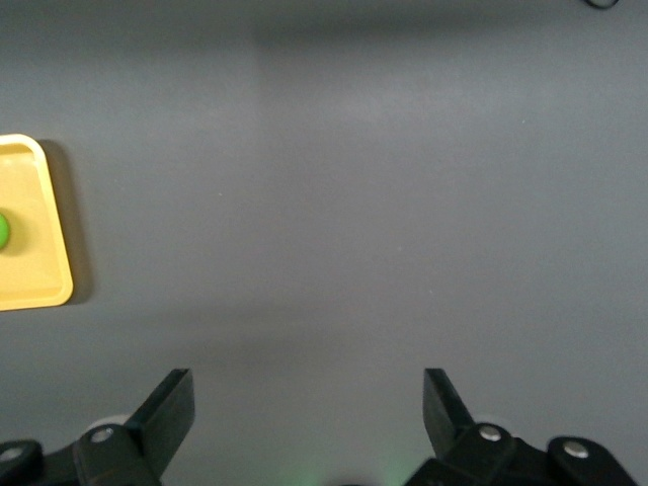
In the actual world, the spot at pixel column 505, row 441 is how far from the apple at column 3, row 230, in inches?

29.6 in

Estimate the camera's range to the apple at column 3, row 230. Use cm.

60.6 cm

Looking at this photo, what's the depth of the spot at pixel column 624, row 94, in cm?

57.1 cm

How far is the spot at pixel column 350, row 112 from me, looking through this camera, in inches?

23.0 in

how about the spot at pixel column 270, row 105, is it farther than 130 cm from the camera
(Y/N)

N

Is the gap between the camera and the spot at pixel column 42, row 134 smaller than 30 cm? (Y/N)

N

